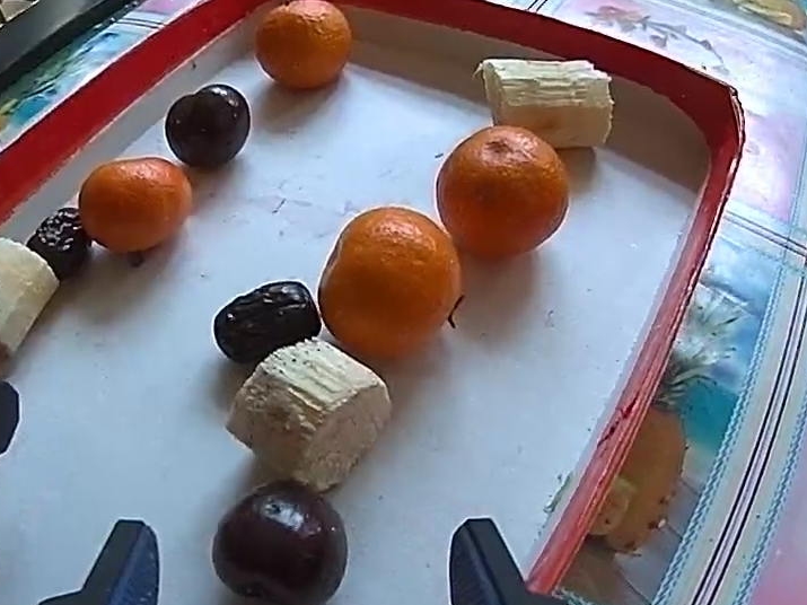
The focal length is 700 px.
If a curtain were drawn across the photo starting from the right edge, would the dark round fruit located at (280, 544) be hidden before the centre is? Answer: No
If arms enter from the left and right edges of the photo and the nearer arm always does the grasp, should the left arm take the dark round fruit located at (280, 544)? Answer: Yes
